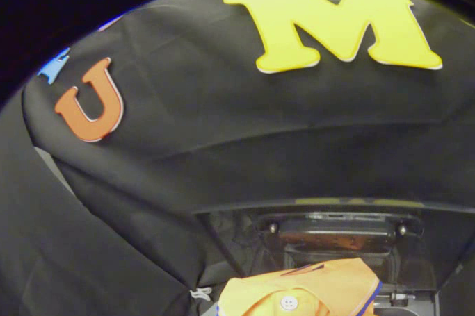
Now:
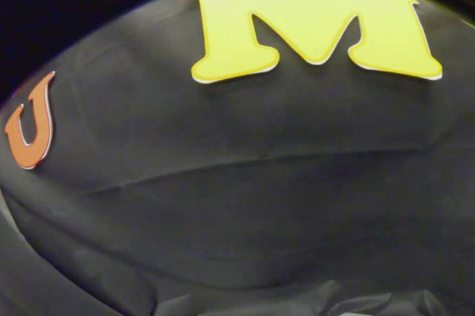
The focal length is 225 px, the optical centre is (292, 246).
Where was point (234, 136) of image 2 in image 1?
[289, 111]
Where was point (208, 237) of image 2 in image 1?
[263, 196]
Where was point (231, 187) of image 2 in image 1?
[286, 151]
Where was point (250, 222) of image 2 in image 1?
[300, 181]
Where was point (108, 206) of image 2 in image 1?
[173, 170]
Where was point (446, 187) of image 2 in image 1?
[464, 157]
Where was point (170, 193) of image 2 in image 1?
[234, 156]
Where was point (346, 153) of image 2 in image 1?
[376, 125]
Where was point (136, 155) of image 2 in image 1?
[205, 125]
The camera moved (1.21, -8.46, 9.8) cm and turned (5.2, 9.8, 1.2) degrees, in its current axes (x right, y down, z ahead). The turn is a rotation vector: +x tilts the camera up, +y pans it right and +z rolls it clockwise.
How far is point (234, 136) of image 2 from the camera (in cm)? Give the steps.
In image 1: (289, 111)
Lens distortion: too large to triangulate
Depth ≈ 30.9 cm
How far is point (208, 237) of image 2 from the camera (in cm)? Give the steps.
In image 1: (263, 196)
Lens distortion: too large to triangulate
Depth ≈ 54.0 cm
